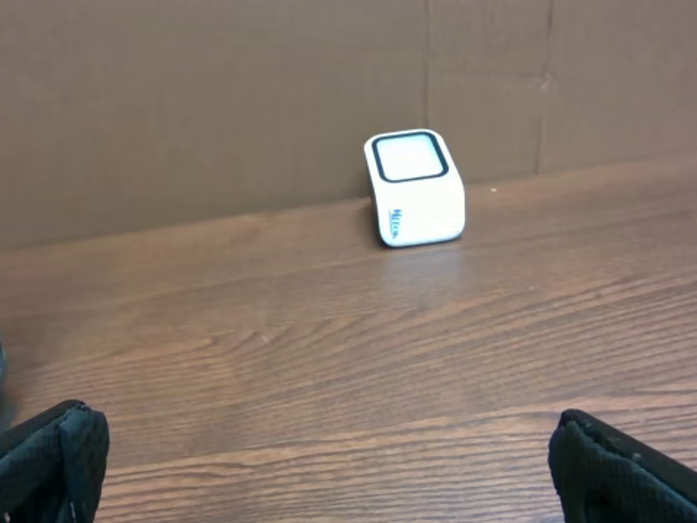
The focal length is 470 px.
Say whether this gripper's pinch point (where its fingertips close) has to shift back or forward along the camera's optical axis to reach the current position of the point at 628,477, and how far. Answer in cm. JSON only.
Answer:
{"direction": "back", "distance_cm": 2.0}

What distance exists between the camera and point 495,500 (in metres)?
0.253

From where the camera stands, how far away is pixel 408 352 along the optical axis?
361 millimetres

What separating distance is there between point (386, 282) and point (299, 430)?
18.0cm

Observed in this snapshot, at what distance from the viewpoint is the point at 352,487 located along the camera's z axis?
268 mm

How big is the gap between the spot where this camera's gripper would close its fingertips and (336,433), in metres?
0.219

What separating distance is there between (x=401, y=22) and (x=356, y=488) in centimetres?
48.8

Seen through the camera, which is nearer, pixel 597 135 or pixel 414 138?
pixel 414 138

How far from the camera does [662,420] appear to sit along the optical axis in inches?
11.33

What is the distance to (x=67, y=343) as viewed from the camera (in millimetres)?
410

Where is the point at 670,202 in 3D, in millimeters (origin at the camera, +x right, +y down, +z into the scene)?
(349, -64, 527)

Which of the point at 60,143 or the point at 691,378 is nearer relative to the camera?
the point at 691,378

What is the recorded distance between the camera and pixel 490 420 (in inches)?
11.79

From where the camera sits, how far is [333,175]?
24.40 inches

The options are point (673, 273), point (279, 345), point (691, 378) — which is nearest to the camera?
point (691, 378)

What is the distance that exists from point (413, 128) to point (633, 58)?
27.7cm

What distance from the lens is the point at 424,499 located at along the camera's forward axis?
0.258 metres

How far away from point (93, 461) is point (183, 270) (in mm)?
432

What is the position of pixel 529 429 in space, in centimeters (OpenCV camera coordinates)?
(10.9, 10.2, 29.0)

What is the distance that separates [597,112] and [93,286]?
641 millimetres

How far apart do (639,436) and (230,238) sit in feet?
1.442

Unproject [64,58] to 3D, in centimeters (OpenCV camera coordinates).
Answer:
(-32.9, -23.5, 52.6)

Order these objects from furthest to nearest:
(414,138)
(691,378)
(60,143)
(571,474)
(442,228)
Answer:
(60,143), (414,138), (442,228), (691,378), (571,474)

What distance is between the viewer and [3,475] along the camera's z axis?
67mm

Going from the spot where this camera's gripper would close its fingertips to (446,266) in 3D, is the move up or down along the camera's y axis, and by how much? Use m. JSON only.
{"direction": "up", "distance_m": 0.029}

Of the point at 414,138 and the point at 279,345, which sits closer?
the point at 279,345

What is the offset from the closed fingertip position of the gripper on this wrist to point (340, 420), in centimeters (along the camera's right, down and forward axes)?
(0.0, 7.1, 21.5)
